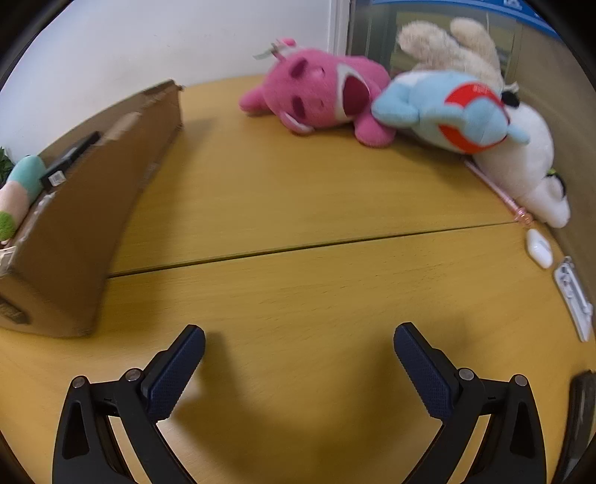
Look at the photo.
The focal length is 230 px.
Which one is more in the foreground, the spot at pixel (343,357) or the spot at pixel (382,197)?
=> The spot at pixel (343,357)
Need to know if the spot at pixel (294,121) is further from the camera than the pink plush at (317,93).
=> Yes
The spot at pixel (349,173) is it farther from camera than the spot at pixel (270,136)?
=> No
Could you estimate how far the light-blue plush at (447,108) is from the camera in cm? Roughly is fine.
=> 12 centimetres
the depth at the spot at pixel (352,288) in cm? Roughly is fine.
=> 12 centimetres
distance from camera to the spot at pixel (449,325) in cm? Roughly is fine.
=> 10 centimetres
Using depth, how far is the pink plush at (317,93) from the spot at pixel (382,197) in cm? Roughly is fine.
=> 12 centimetres
